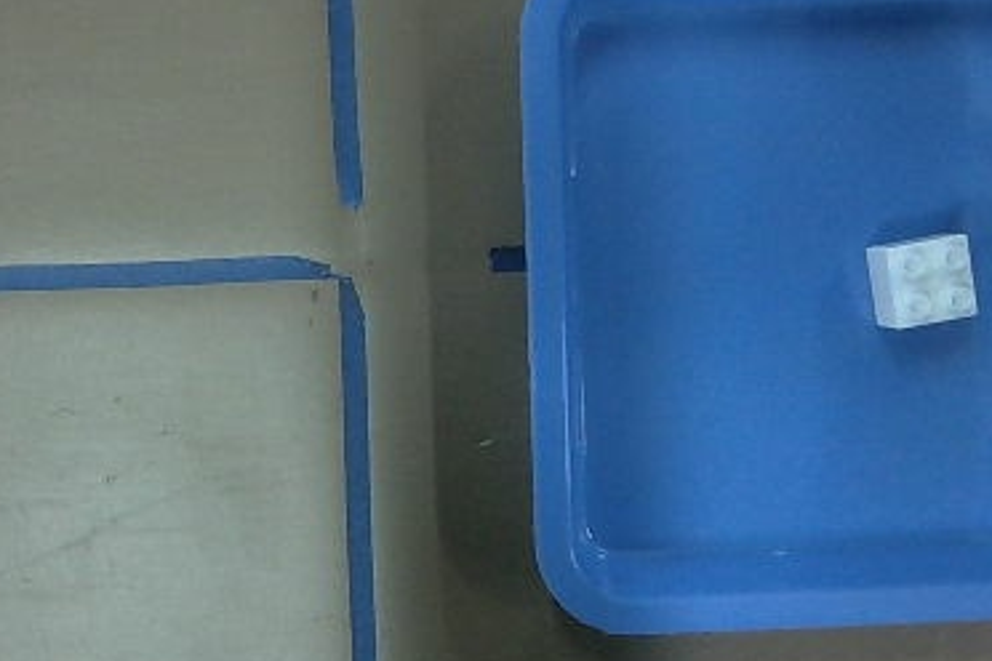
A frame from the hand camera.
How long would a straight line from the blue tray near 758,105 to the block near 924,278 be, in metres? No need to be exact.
0.09 metres
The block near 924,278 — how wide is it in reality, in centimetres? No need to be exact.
4 centimetres
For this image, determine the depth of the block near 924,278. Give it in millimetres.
475 millimetres
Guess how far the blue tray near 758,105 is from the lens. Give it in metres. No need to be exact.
0.49 metres
